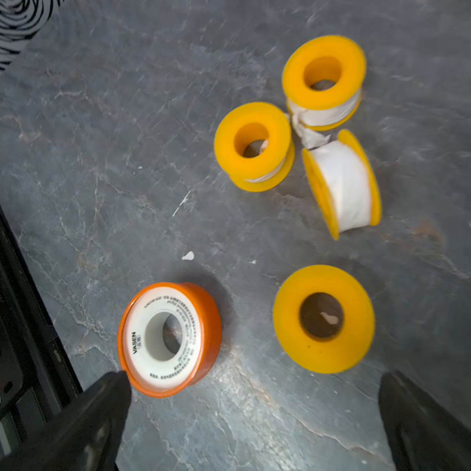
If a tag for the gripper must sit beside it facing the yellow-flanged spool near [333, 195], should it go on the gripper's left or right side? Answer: right
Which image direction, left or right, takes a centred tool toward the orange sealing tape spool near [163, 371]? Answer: left
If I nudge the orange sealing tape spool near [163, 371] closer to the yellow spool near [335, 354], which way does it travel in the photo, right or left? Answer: right
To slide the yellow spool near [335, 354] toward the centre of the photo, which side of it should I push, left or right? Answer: right
